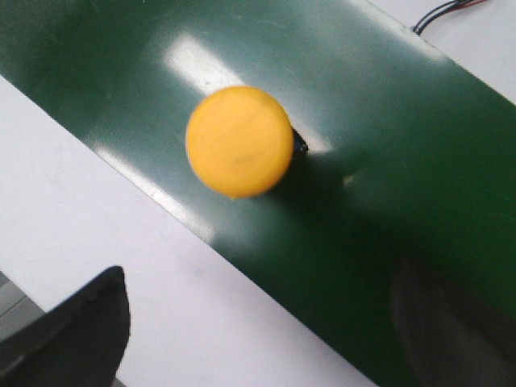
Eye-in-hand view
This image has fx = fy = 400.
The separation between the fingertips and the yellow-capped button measures 47 mm.
